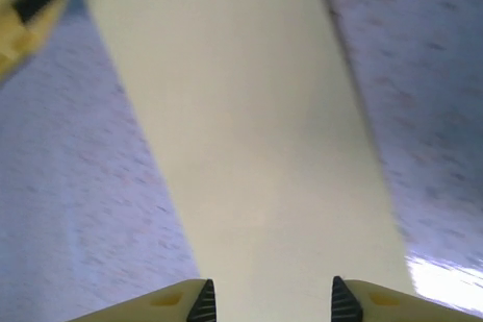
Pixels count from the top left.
the yellow sheet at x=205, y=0 target offset from the jaw tips: left by 2.6 cm, then up by 5.4 cm, then forward by 9.6 cm
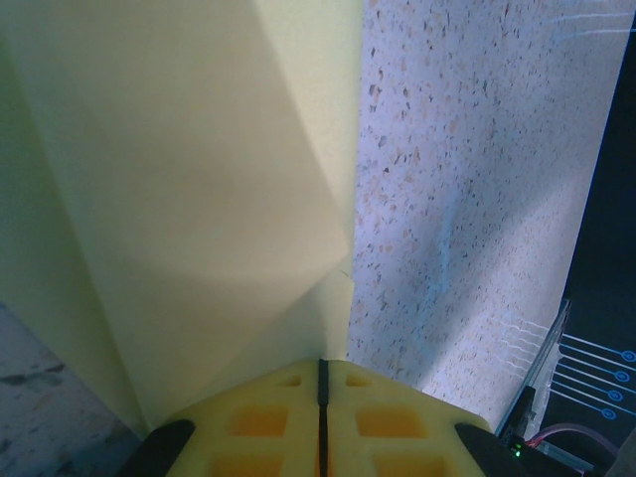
the paper at x=200, y=148 target offset from the jaw tips: left by 1.9 cm, then up by 5.8 cm, then back by 0.9 cm
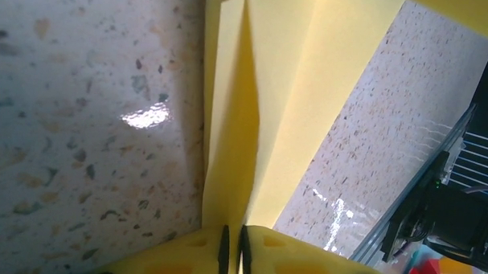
the yellow sheet at x=297, y=25 target offset from the jaw tips: right by 1.6 cm, then up by 5.9 cm, then forward by 1.7 cm
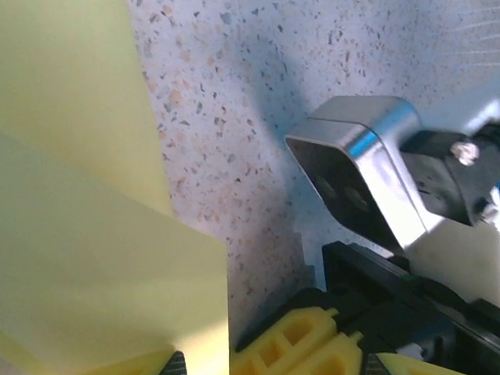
the yellow paper at x=41, y=62 target offset from the jaw tips: left by 5.1 cm, then up by 6.6 cm, then forward by 2.3 cm
